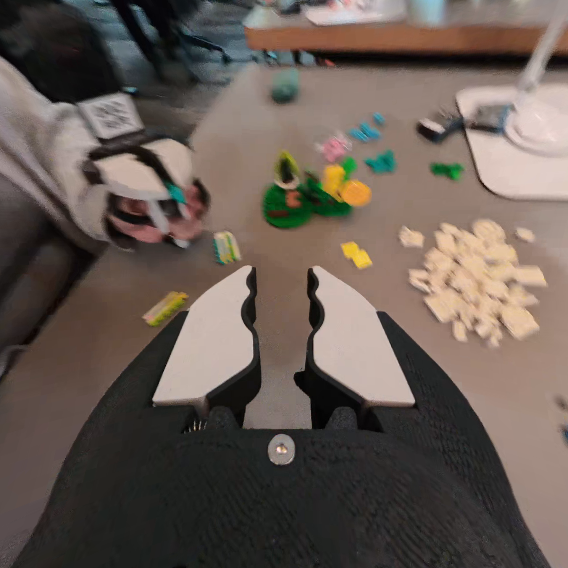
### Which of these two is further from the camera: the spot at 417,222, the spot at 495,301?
Farther: the spot at 417,222

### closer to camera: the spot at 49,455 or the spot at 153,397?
Going with the spot at 153,397.

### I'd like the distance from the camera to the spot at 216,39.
94.7 inches, roughly.

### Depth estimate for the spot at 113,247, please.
Depth: 12.2 inches.

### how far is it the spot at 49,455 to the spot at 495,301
16.4 inches or so.

